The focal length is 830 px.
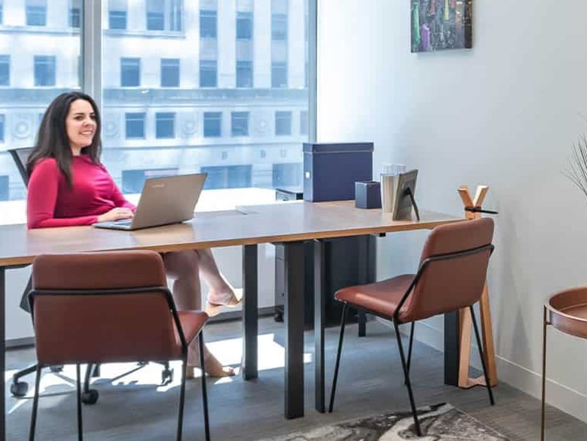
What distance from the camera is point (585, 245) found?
3.27 metres

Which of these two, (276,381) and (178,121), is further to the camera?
(178,121)

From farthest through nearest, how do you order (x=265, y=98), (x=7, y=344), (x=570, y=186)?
(x=265, y=98), (x=7, y=344), (x=570, y=186)

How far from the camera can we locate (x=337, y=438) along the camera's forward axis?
3103mm

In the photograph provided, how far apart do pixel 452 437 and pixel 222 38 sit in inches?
110

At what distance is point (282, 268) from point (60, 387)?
4.95 ft

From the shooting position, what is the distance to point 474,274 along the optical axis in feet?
10.6

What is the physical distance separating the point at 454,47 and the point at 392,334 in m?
1.56

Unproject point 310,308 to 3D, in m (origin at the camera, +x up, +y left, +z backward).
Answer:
(-0.48, -0.09, -4.60)

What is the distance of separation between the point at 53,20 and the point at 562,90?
8.68 feet

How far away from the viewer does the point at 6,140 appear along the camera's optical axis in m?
4.34

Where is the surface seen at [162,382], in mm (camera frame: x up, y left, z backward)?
(-727, 585, -3685)

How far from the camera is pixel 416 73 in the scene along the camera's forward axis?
422 centimetres

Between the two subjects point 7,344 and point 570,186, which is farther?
point 7,344

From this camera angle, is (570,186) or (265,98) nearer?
(570,186)

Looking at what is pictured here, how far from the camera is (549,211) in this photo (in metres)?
3.43

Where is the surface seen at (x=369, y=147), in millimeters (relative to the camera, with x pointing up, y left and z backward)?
(372, -384, -4232)

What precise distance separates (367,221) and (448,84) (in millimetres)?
933

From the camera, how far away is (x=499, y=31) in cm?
367

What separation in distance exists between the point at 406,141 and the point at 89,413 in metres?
2.11

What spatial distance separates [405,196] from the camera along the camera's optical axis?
11.6ft

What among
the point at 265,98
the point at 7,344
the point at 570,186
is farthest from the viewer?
the point at 265,98

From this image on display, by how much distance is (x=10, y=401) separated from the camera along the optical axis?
347 centimetres
